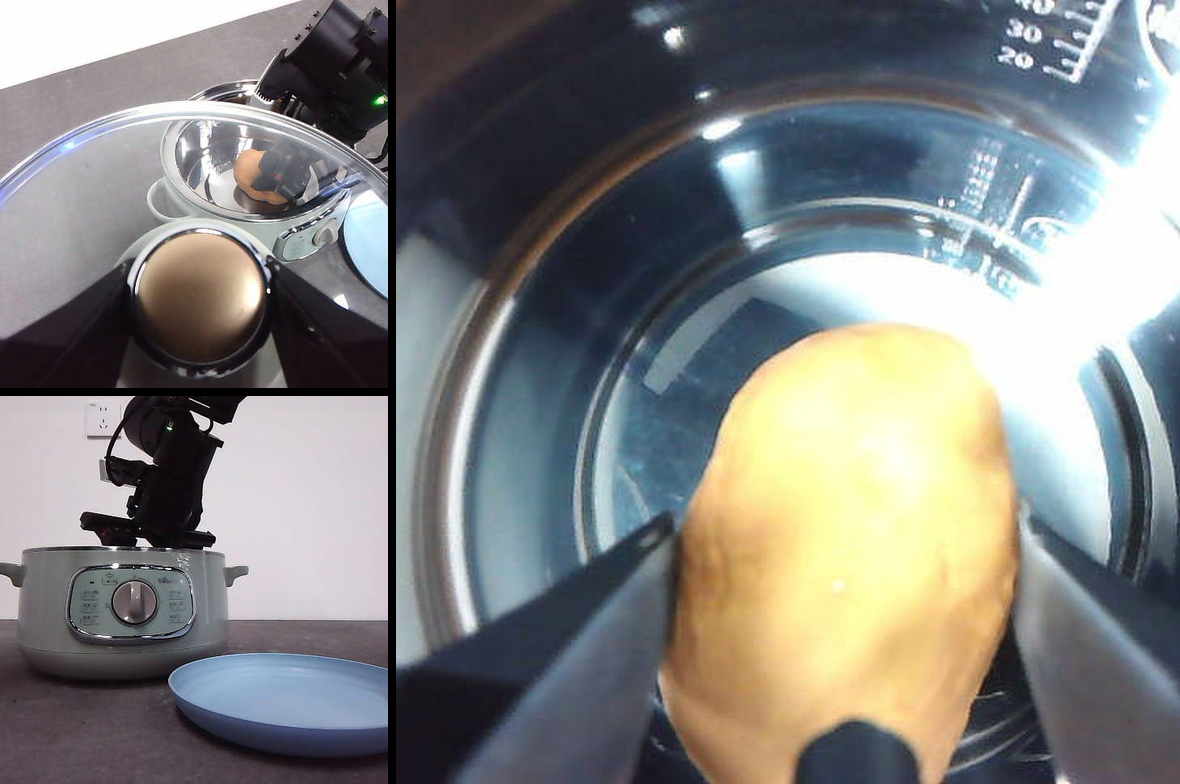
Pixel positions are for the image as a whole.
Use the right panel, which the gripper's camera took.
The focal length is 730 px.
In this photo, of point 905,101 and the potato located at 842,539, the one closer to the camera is the potato located at 842,539.
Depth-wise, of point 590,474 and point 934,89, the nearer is point 934,89.
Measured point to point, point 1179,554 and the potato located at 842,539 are 8.8 cm apart.
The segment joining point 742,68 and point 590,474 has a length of 9.6 cm.
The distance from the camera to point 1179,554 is 15.1 cm.
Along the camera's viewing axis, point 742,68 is 14.8 cm out.
